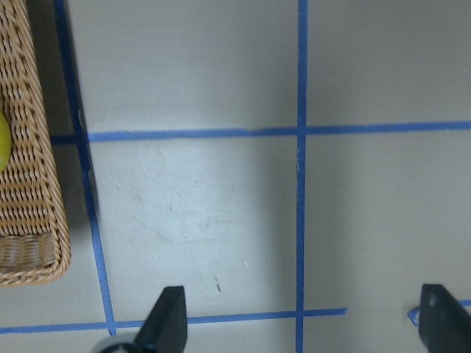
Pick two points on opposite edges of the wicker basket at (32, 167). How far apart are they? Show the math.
True span ≈ 22.1 cm
Edges: (35, 53), (35, 283)
Span in pixels = 283 - 53 = 230 px
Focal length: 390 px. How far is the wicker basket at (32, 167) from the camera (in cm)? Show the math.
Distance from the camera = focal length · true span / span in pixels = 390 · 22.1 / 230 = 37.5 cm
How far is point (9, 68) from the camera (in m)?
0.367
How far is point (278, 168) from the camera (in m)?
0.444
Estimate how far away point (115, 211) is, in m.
0.445
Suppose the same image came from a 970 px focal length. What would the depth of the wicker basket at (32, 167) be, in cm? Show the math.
Distance from the camera = focal length · true span / span in pixels = 970 · 22.1 / 230 = 93.2 cm
